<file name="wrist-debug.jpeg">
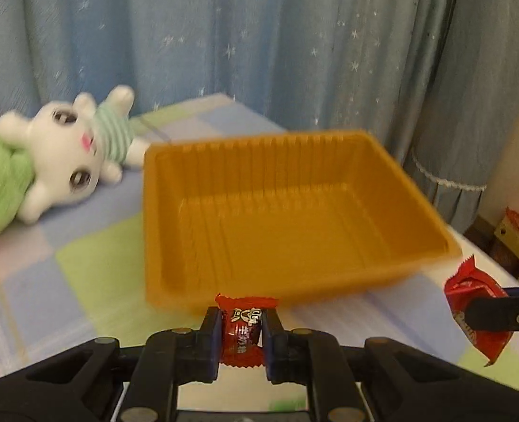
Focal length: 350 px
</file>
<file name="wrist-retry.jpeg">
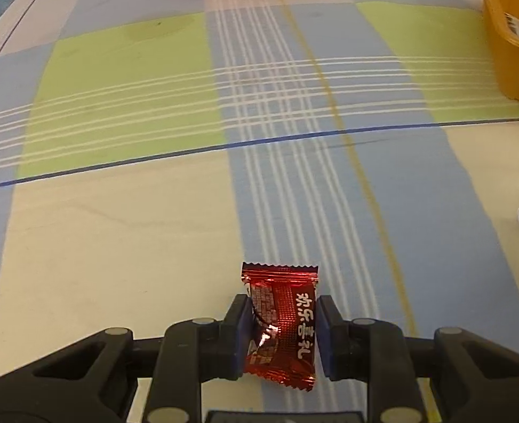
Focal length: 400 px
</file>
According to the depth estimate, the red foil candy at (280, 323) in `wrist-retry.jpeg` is 0.153 meters from the camera.
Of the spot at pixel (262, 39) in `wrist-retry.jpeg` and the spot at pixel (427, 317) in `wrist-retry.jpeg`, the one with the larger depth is the spot at pixel (262, 39) in `wrist-retry.jpeg`.
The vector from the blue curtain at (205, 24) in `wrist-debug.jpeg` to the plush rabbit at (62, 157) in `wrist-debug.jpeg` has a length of 0.402 meters.
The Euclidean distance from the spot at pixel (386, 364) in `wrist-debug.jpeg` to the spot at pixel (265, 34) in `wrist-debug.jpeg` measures 0.844 meters.
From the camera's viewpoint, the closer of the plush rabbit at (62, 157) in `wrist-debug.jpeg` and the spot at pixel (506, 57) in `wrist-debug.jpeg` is the plush rabbit at (62, 157) in `wrist-debug.jpeg`.
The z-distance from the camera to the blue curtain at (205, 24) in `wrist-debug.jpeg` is 0.598 meters.
